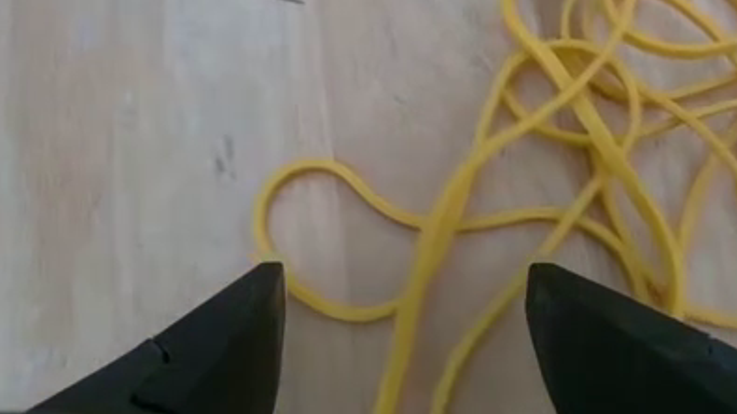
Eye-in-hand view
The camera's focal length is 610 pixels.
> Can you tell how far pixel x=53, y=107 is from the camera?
Pixel x=53, y=107 appears at a camera distance of 12.7cm.
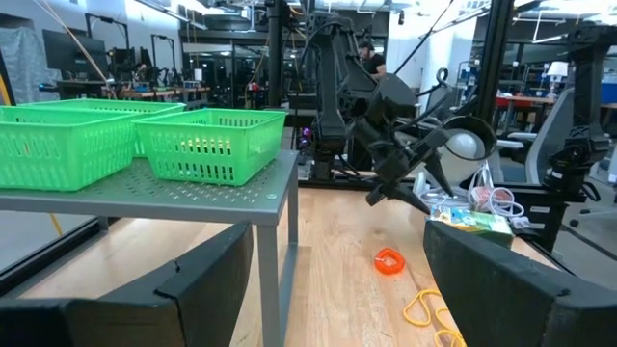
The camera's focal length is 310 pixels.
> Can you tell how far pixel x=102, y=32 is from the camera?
Pixel x=102, y=32 appears at a camera distance of 396.6cm.
